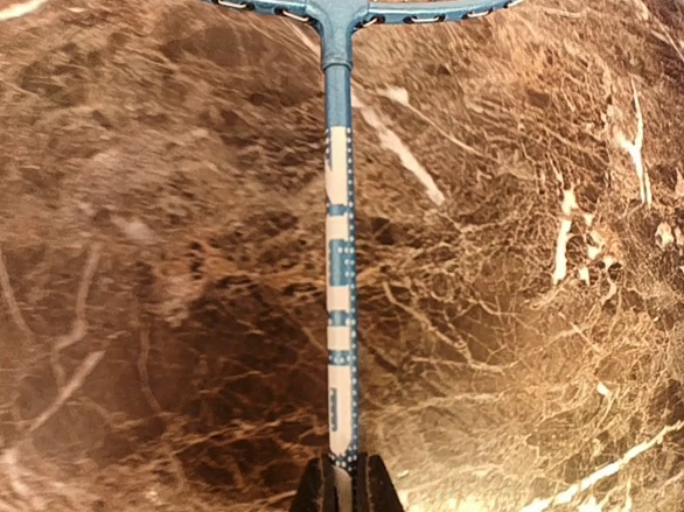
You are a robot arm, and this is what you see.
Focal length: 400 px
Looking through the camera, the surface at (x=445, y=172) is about 5.2 inches away.
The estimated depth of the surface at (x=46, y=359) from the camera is 4.1 inches.
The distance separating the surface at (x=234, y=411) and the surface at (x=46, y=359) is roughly 2.6 inches.
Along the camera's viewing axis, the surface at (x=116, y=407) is 4.2 inches out.
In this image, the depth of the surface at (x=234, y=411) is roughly 4.4 inches.
